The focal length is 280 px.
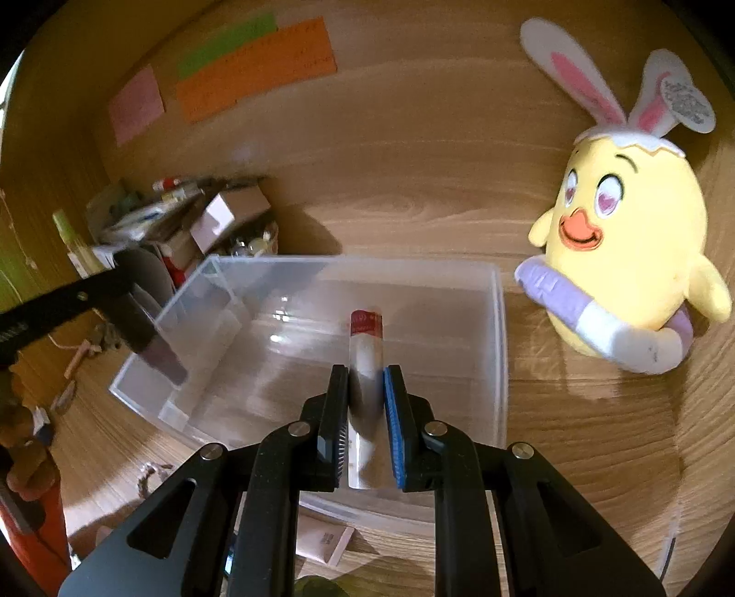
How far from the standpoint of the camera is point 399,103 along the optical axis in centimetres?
20.9

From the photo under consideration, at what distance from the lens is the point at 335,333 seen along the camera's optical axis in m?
0.26

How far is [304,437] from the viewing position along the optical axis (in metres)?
0.07

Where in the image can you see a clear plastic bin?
(499,349)

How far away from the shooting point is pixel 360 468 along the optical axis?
0.314ft

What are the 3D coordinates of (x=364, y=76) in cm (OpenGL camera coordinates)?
(0.2, 20.7, -19.6)

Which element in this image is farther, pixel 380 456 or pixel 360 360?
pixel 360 360

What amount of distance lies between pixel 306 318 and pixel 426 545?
221mm

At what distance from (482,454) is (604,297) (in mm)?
132

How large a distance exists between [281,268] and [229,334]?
10.4 cm

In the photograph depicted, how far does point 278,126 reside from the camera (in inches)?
9.73

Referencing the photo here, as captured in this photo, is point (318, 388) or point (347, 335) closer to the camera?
point (318, 388)

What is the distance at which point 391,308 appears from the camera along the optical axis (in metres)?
0.23

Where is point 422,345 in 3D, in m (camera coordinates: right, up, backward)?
(0.050, -0.033, -0.229)

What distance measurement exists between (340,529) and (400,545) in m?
0.04

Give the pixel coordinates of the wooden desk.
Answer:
[597,436]

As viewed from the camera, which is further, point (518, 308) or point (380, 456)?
point (518, 308)

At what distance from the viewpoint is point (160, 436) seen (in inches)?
7.89

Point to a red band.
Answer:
[366, 323]

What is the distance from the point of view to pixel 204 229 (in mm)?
273
